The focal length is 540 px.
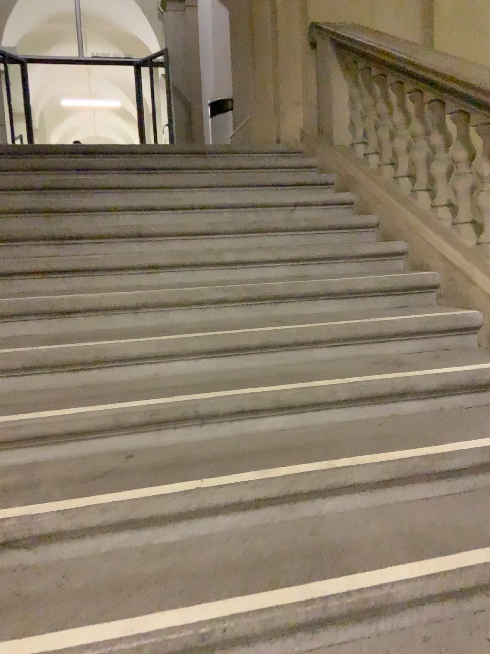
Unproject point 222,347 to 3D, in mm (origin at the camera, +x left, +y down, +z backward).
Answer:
(86, 109, -2148)

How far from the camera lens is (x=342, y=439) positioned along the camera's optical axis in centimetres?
179

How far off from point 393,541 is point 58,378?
4.05ft

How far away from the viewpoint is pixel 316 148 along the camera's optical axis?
4.03 metres

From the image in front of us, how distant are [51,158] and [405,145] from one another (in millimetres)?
2329

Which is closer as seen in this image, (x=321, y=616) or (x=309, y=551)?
(x=321, y=616)

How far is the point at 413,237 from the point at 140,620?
229 cm

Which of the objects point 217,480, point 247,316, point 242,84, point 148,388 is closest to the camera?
point 217,480

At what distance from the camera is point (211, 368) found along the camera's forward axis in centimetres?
205

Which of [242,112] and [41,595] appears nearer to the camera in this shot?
[41,595]

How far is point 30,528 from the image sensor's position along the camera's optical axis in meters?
1.38

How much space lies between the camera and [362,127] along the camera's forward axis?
365 centimetres

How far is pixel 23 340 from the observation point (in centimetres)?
212

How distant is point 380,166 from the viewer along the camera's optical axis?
3451mm

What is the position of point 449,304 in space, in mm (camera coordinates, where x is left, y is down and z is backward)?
(-962, -74, -2547)

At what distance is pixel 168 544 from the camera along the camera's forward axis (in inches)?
58.5

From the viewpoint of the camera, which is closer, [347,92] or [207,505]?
[207,505]

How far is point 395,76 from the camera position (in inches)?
123

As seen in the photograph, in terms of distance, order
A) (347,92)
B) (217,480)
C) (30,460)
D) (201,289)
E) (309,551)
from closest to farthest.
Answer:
(309,551)
(217,480)
(30,460)
(201,289)
(347,92)

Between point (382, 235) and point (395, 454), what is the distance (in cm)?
176

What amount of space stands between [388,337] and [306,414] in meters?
0.65

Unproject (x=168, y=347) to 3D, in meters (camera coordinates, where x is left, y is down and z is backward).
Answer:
(0.30, 0.11, -2.14)

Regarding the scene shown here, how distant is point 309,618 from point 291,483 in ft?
1.20
